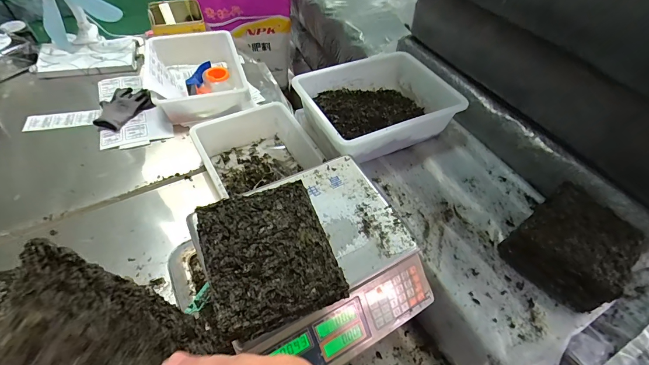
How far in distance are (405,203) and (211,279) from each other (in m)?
0.453

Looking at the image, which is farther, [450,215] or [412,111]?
[412,111]

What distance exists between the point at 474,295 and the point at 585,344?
19.7cm

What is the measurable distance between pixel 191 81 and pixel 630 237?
122.7 centimetres

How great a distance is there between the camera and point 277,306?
0.435 meters

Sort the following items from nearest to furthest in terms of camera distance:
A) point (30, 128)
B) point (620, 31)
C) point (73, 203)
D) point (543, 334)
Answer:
point (620, 31), point (543, 334), point (73, 203), point (30, 128)

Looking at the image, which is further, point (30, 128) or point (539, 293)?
point (30, 128)

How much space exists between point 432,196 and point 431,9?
530 millimetres

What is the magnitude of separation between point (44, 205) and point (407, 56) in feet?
3.313

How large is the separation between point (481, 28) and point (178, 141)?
871mm

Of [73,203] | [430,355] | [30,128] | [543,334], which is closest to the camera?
[543,334]

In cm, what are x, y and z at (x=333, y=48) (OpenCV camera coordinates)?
(3.9, -57.3, 141.7)

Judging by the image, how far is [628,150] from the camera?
0.636 m

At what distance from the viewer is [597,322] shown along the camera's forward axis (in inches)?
24.40

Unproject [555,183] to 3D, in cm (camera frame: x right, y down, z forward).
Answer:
(52.6, 0.3, 75.9)

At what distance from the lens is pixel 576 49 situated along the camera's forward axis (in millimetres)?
675

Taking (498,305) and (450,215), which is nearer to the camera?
(498,305)

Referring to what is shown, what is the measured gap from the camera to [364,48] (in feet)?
4.176

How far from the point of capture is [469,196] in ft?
2.536

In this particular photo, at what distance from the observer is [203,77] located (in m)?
1.113

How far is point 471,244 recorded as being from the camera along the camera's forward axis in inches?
27.38

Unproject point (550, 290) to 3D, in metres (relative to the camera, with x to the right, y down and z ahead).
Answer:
(0.430, 0.206, 0.634)

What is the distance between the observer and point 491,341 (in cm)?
59.0
